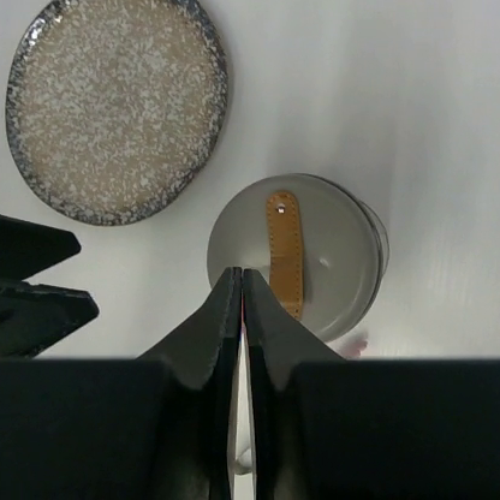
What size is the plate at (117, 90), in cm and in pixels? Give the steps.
Physical size ≈ 27.1 cm
Edges: (35, 193), (196, 0)
Apparent size = √((196 − 35)² + (193 − 0)²) = 251 px
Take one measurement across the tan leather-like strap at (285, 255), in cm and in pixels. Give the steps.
Physical size ≈ 1.8 cm
Edges: (271, 256), (302, 254)
Apparent size = √((302 − 271)² + (256 − 254)²) = 31 px
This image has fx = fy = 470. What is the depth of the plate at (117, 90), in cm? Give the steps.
Distance from the camera = focal length × physical size / apparent size = 470 × 27.1 / 251 = 50.7 cm
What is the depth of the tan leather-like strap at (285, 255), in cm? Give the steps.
Distance from the camera = focal length × physical size / apparent size = 470 × 1.8 / 31 = 27.3 cm
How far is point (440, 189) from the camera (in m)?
0.405
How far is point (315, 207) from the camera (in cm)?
27.4
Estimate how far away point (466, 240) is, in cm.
39.7
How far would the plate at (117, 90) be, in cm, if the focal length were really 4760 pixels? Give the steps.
Distance from the camera = focal length × physical size / apparent size = 4760 × 27.1 / 251 = 513.9 cm
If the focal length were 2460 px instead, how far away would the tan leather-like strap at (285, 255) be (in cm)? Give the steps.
Distance from the camera = focal length × physical size / apparent size = 2460 × 1.8 / 31 = 142.8 cm
